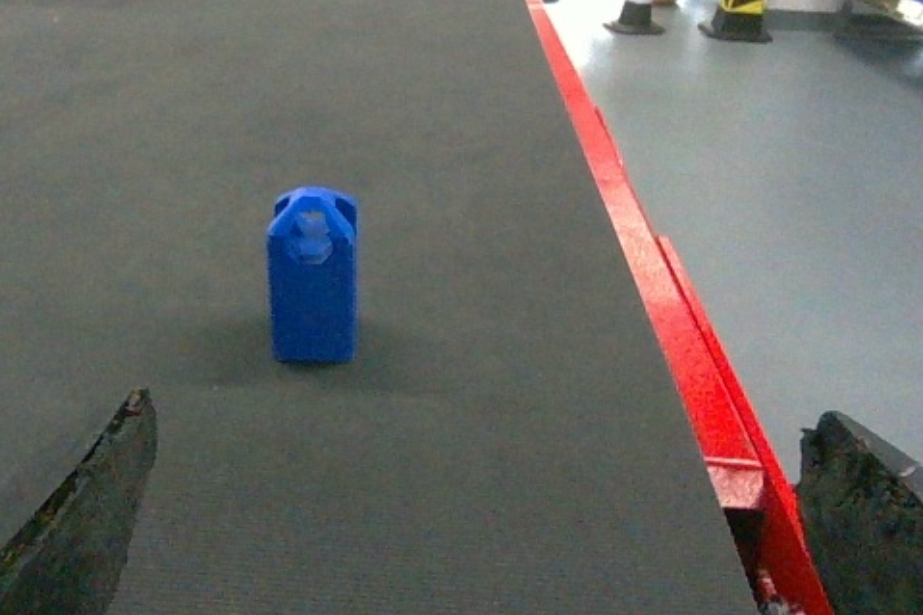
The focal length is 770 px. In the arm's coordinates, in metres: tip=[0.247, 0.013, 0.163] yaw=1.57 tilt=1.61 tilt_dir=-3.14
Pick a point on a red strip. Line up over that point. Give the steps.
Red strip: pixel (671, 295)
Going straight down, the gripper lands: below the image
Error right in the image: about 0.169 m
Error up in the image: about 0.338 m
Image right, in the arm's axes = (cos(yaw), sin(yaw)) = (cos(1.57), sin(1.57)) = (0.001, 1.000)
Image up, in the arm's axes = (-sin(yaw), cos(yaw)) = (-1.000, 0.001)
Move = error right * image right + error up * image up = 0.169 * (0.001, 1.000) + 0.338 * (-1.000, 0.001) = (-0.338, 0.169) m
Goal = tip + move = (0.247, 0.013) + (-0.338, 0.169) = (-0.091, 0.182) m
Length of the move = sqrt((-0.338)^2 + 0.169^2) = 0.378 m
Lined up already (within 0.02 m)? 0.378 >= 0.02, so no
